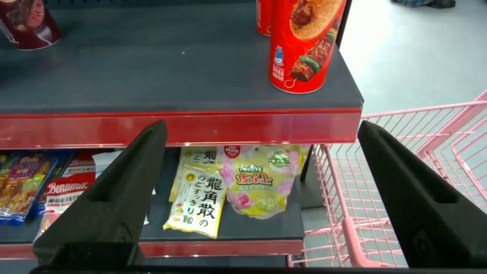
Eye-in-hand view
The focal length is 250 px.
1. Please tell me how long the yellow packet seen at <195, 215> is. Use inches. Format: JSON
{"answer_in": 7.1}
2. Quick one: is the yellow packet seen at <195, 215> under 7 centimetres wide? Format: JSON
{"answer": false}
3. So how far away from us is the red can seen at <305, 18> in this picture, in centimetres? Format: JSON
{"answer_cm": 22.1}
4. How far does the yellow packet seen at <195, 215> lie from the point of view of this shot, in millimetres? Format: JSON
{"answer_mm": 596}
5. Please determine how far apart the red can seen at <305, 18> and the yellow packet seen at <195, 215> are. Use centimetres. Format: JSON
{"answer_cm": 50.7}
